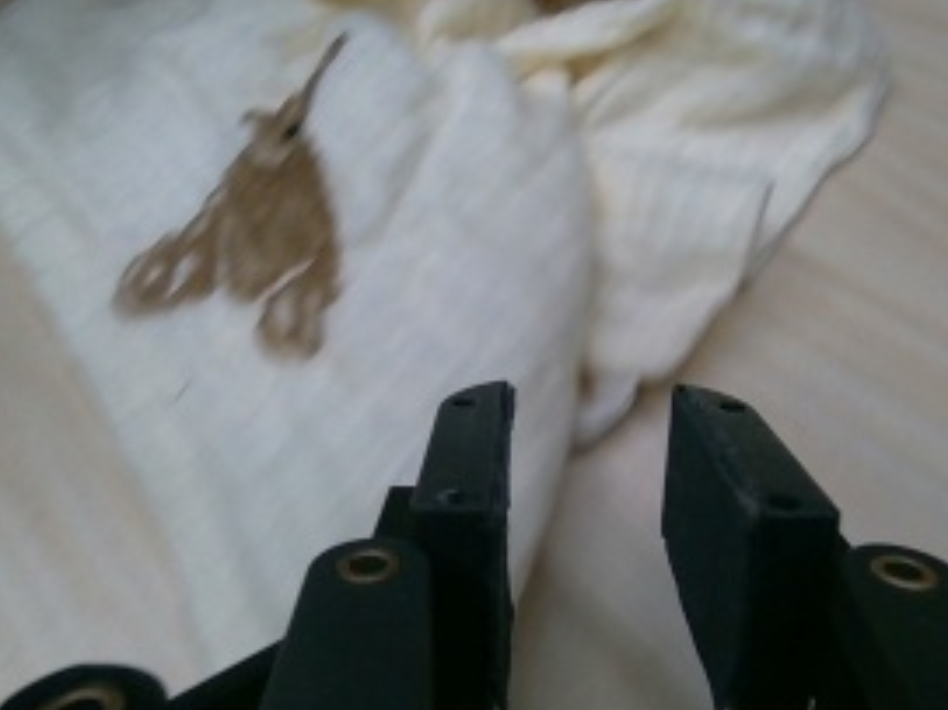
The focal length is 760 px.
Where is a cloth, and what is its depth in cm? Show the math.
Position in the image: (578, 155)
Opposite edges: (70, 342), (869, 120)
Span in the image = √((869 - 70)² + (342 - 120)²) = 829 px
Real span ≈ 20.3 cm
Depth = focal length × real span / span in the image = 760 × 20.3 / 829 = 18.6 cm
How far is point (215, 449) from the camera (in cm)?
15.8
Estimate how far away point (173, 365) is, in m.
0.169
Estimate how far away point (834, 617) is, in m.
0.067
